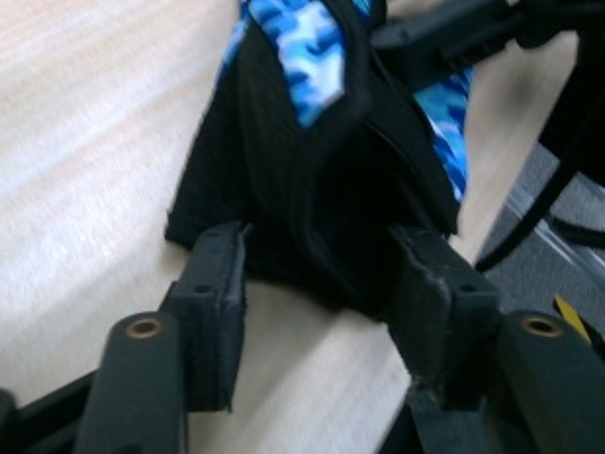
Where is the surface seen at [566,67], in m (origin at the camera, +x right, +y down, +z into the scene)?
(0.145, -0.088, 0.239)

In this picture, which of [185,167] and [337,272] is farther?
[185,167]

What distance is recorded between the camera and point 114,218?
0.10 meters

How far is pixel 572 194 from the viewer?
5.020 ft

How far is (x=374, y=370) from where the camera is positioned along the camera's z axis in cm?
11.9

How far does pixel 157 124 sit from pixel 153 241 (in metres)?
0.04

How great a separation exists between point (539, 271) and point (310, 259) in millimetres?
1398

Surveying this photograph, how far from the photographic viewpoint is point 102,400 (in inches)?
1.94

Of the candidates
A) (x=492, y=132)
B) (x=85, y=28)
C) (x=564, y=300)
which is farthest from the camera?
(x=564, y=300)

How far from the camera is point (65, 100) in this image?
11.1 cm

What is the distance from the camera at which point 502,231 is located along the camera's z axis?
129.0 centimetres

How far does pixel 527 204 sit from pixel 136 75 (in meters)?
1.48

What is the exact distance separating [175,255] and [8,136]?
0.05 metres

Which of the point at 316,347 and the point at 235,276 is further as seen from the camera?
the point at 316,347

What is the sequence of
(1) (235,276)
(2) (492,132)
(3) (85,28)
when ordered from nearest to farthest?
(1) (235,276)
(3) (85,28)
(2) (492,132)

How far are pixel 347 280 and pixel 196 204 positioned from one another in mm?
41

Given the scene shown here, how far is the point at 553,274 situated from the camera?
4.315 feet

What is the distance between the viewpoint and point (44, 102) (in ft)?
0.36

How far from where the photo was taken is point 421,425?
228 millimetres

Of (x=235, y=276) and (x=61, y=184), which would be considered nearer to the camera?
(x=235, y=276)

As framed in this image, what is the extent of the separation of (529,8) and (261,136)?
0.292 ft

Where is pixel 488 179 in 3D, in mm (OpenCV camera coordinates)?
(74, -19, 173)

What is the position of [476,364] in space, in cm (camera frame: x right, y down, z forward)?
(2.9, 2.3, 7.3)
